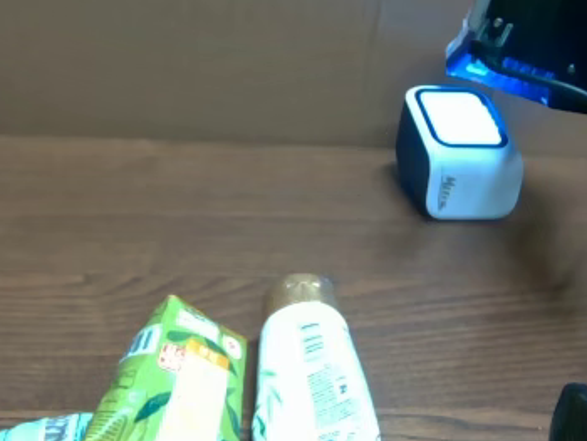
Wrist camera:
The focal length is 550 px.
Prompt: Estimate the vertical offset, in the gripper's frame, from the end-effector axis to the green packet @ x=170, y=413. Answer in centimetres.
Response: down by 11.0

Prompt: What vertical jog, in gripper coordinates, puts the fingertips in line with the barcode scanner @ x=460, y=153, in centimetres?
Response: down by 8.4

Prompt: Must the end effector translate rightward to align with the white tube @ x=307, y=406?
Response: Yes

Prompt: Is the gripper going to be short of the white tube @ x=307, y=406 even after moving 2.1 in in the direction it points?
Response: Yes

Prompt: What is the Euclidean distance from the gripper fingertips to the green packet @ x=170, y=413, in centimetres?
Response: 15.9

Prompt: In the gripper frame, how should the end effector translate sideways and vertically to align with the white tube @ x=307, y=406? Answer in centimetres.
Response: right by 2.6 and down by 12.0

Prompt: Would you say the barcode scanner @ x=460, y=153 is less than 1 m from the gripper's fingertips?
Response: Yes

